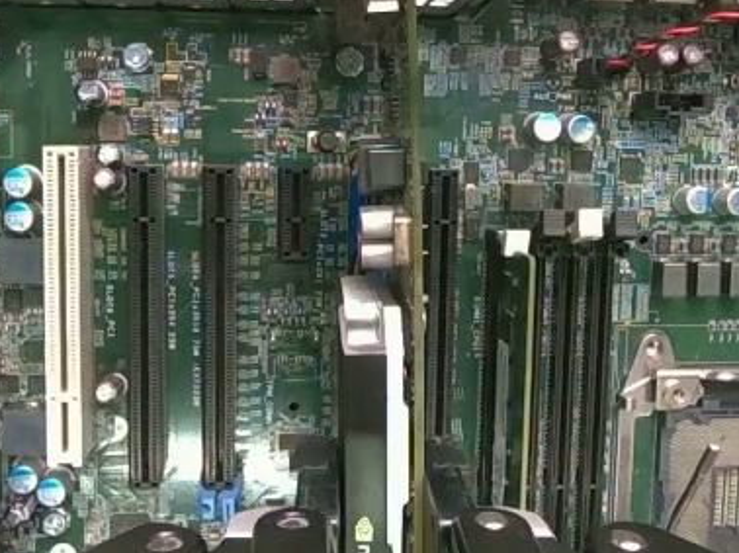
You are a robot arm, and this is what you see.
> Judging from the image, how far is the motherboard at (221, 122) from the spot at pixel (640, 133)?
Estimated: 12.2 cm.
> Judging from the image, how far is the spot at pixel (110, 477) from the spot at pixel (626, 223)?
Estimated: 16.2 cm.
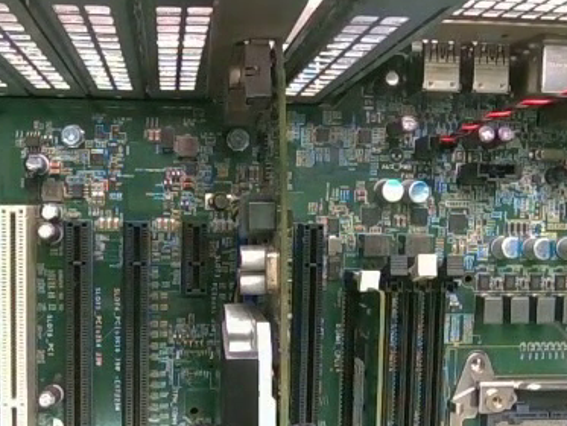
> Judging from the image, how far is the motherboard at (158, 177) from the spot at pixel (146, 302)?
Estimated: 4.5 cm.
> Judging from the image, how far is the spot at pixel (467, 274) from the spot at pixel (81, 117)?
Estimated: 15.3 cm.
